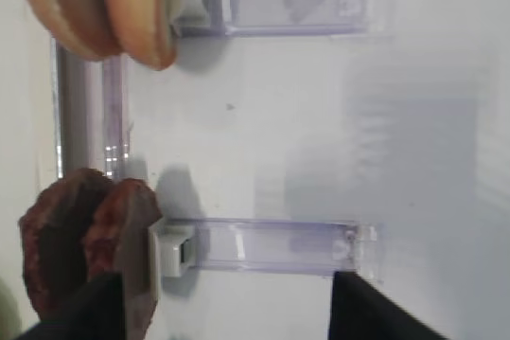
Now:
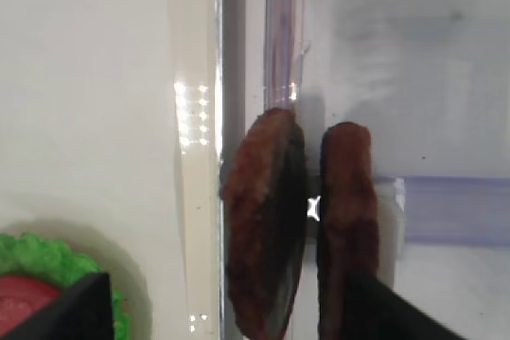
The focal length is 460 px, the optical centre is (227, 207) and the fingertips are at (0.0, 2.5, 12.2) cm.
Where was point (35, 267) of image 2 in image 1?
out of view
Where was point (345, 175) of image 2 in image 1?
[102, 212]
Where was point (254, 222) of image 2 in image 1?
[33, 241]
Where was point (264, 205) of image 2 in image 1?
[43, 231]
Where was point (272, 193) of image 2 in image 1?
[56, 224]
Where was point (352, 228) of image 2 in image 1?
[95, 245]
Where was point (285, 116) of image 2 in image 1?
[82, 173]
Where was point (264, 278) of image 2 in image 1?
[49, 282]
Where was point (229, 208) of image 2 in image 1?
[21, 232]
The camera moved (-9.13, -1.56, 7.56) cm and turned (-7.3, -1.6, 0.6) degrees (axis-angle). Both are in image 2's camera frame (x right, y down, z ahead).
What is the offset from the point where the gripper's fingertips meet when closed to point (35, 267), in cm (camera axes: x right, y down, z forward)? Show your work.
Same point in image 1: out of view, so can't triangulate
Estimated depth ~ 23.9 cm
Right of the camera = (x - centre x) * depth / focal length = (35 - 227) * 23.9 / 460 = -10.0 cm
Down from the camera = (y - centre y) * depth / focal length = (267 - 207) * 23.9 / 460 = 3.1 cm
Offset = (right, down, depth) - fingertips = (-10.0, 3.1, 23.9) - (0.0, 2.5, 12.2) = (-10.0, 0.6, 11.7) cm
If I closed now, would that point be between the fingertips? no
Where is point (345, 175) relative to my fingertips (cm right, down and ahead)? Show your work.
Same point in image 1: (102, 212)
Lens distortion: small
Without the rotation = (102, 212) rotated by (7.3, 1.6, -0.6) degrees = (115, 155)
Disparity in x = 115 - 345 = -230 px
Pixels from centre = 115 - 227 = -112 px
Depth = (focal length * move right - pixels from centre * move ahead) / disparity = (460 * (-9.13) - (-112) * 7.56) / (-230) = (-4199.8 - (-846.72)) / (-230) = -3353.08 / (-230) = 14.6 cm
Right of the camera = (x - centre x) * depth / focal length = (345 - 227) * 14.6 / 460 = 3.7 cm
Down from the camera = (y - centre y) * depth / focal length = (175 - 207) * 14.6 / 460 = -1.0 cm
Offset = (right, down, depth) - fingertips = (3.7, -1.0, 14.6) - (0.0, 2.5, 12.2) = (3.7, -3.5, 2.4) cm
If I closed now, would that point be between the fingertips? no
